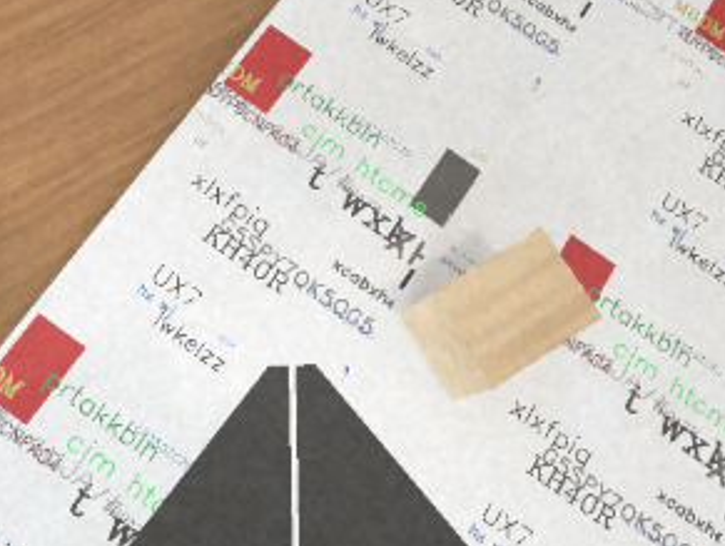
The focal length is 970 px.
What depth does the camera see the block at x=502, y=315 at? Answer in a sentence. Seen from the camera, the block at x=502, y=315 lies at a depth of 19.0 cm.
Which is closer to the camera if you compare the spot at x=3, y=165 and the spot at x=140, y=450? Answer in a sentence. From the camera's viewpoint, the closer of the spot at x=3, y=165 and the spot at x=140, y=450 is the spot at x=140, y=450.
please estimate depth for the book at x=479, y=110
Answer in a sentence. In camera coordinates, the book at x=479, y=110 has a depth of 22.7 cm.
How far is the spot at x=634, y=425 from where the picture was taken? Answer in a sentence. Relative to the camera, the spot at x=634, y=425 sits at a depth of 21.8 cm.
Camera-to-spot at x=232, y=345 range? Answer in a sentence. In camera coordinates, the spot at x=232, y=345 has a depth of 20.2 cm.
